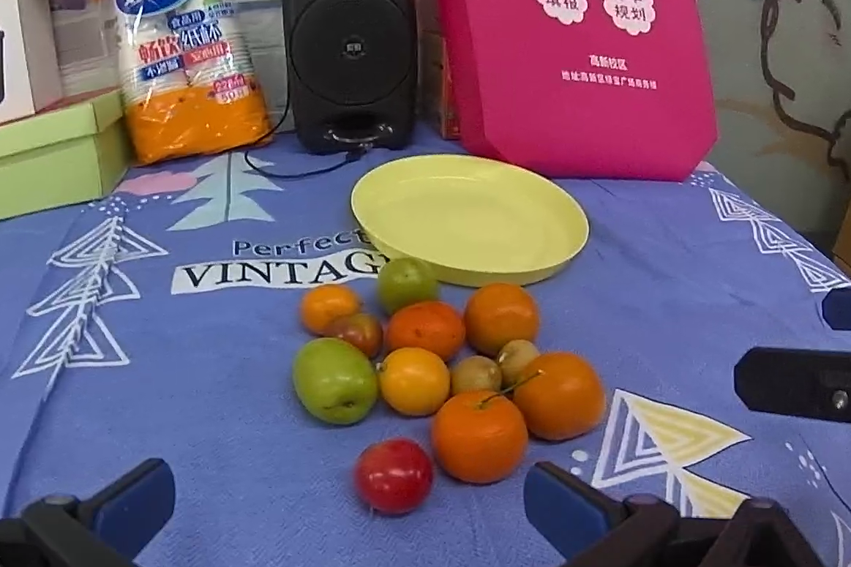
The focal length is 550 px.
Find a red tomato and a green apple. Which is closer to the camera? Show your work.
Red tomato: pixel (394, 472), depth ≈ 21.1 cm
Green apple: pixel (336, 387), depth ≈ 25.4 cm
Depths: 21.1 < 25.4
Closer to the camera: red tomato
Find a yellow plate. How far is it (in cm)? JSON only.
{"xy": [487, 222], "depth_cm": 42.5}
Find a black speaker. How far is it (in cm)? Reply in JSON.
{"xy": [349, 4], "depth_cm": 44.6}
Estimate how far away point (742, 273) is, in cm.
36.3
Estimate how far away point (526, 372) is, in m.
0.247
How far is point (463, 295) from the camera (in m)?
0.348
